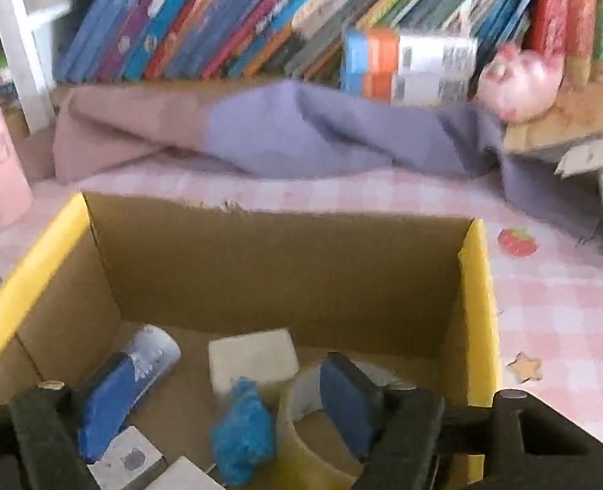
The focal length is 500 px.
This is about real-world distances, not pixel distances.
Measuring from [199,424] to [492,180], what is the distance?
38.0cm

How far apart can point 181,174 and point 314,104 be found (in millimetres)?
160

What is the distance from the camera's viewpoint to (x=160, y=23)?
1.922 feet

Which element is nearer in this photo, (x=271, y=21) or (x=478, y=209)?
(x=478, y=209)

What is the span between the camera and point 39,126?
612mm

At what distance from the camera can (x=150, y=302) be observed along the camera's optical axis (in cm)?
34.3

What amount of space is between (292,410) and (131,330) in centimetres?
15.5

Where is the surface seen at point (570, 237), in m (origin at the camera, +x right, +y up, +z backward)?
(0.259, 0.007, -0.431)

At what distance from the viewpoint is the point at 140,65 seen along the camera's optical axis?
62.8 centimetres

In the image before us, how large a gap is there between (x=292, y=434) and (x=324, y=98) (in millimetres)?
376

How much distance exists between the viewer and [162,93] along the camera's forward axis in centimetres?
53.2

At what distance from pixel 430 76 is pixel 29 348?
47.1cm

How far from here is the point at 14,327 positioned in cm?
23.1

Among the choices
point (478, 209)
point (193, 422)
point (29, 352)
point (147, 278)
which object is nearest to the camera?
point (29, 352)

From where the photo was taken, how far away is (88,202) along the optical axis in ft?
0.965

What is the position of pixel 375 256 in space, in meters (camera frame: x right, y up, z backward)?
(0.042, -0.006, -0.281)

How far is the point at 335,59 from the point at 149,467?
0.488 m

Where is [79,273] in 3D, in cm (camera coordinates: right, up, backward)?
(-13.9, -1.8, -29.5)

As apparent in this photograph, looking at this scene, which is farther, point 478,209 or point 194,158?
point 194,158

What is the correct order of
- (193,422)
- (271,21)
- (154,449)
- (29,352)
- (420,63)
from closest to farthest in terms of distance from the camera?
(29,352)
(154,449)
(193,422)
(420,63)
(271,21)

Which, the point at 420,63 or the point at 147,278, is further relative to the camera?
the point at 420,63

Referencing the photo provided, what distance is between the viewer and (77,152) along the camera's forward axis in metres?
0.519

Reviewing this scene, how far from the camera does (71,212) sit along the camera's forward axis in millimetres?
282
